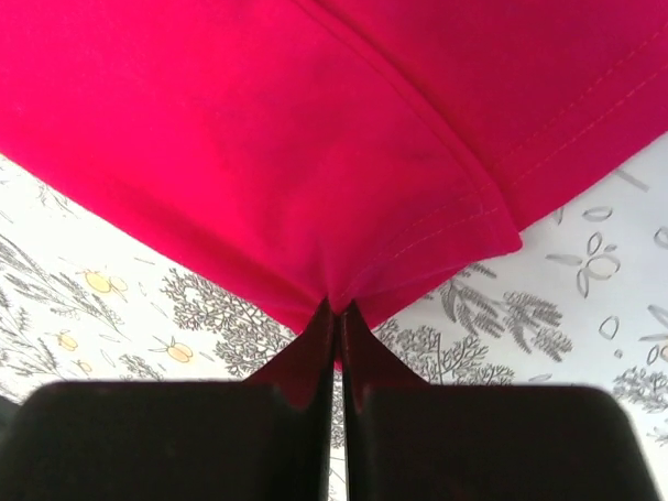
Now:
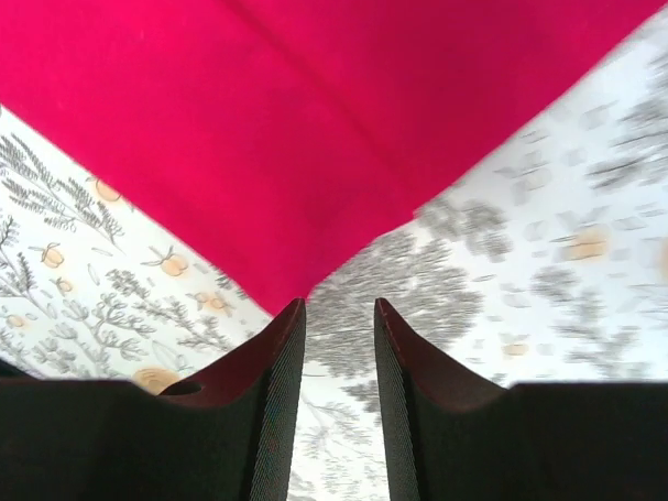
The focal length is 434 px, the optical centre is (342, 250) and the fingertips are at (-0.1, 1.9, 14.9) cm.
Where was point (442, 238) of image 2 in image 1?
[478, 334]
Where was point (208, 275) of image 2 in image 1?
[216, 363]
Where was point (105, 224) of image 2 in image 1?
[104, 313]
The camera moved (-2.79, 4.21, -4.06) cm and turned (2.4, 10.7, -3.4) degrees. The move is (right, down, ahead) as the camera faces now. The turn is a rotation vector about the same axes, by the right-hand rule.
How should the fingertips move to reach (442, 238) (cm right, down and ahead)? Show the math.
In image 1: (478, 334)
Lens distortion: small
Corrected for the turn = (478, 334) rotated by (-2.4, -10.7, 3.4) degrees = (388, 355)
Shift in y = 355 − 238 = 117 px
Pixels from centre = 355 − 250 = 105 px
Depth = (focal length × move down − pixels from centre × move ahead) ÷ shift = (434 × 4.21 − 105 × (-4.06)) ÷ 117 = (1827.14 − (-426.3)) ÷ 117 = 2253.44 ÷ 117 = 19.3 cm
Right of the camera = (x − centre x) × depth ÷ focal length = (442 − 342) × 19.3 ÷ 434 = 4.4 cm
Down from the camera = (y − centre y) × depth ÷ focal length = (238 − 250) × 19.3 ÷ 434 = -0.5 cm
From the fingertips = (right, down, depth) − fingertips = (4.4, -0.5, 19.3) − (-0.1, 1.9, 14.9) = (4.5, -2.4, 4.4) cm
Is that point where the fingertips would close? no
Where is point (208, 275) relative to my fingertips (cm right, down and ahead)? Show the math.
In image 1: (216, 363)
Lens distortion: small
Corrected for the turn = (216, 363) rotated by (-2.4, -10.7, 3.4) degrees = (112, 381)
Shift in y = 381 − 275 = 106 px
Pixels from centre = 381 − 250 = 131 px
Depth = (focal length × move down − pixels from centre × move ahead) ÷ shift = (434 × 4.21 − 131 × (-4.06)) ÷ 106 = (1827.14 − (-531.86)) ÷ 106 = 2359 ÷ 106 = 22.3 cm
Right of the camera = (x − centre x) × depth ÷ focal length = (208 − 342) × 22.3 ÷ 434 = -6.9 cm
Down from the camera = (y − centre y) × depth ÷ focal length = (275 − 250) × 22.3 ÷ 434 = 1.3 cm
From the fingertips = (right, down, depth) − fingertips = (-6.9, 1.3, 22.3) − (-0.1, 1.9, 14.9) = (-6.8, -0.6, 7.4) cm
Is that point where the fingertips would close? no
